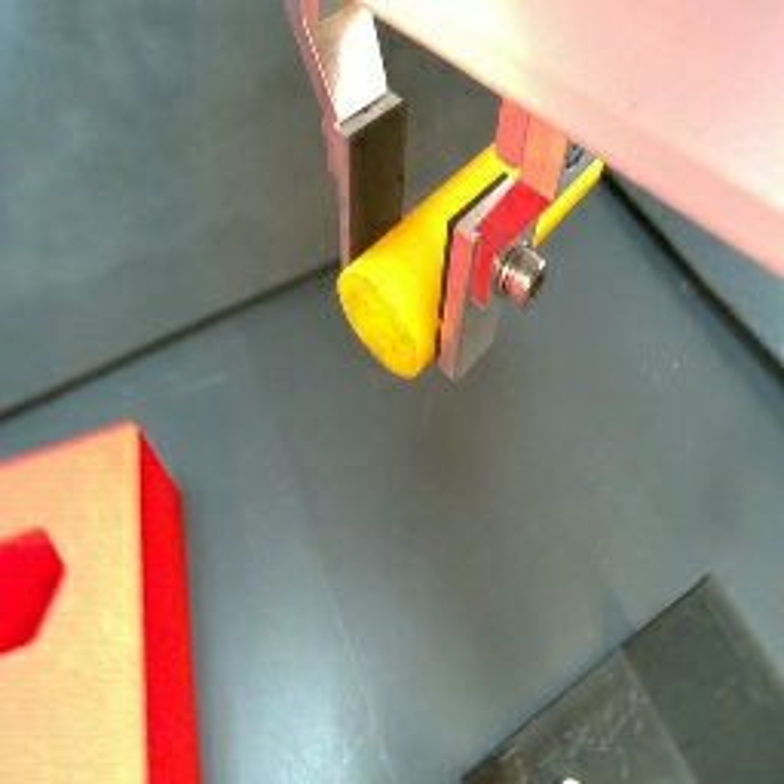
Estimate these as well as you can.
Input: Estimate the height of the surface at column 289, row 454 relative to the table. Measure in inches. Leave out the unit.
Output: 0.0
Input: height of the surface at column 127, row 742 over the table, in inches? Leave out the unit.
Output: 2.0
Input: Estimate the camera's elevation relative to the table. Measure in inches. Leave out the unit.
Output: 8.4
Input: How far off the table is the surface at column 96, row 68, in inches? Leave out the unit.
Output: 3.4
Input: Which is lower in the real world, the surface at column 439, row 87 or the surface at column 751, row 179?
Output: surface at column 439, row 87
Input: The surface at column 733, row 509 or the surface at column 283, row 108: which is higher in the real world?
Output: surface at column 283, row 108
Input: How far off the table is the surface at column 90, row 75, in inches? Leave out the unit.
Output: 3.3
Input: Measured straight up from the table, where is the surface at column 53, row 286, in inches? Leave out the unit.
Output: 1.4
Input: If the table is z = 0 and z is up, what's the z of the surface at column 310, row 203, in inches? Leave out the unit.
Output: 1.1
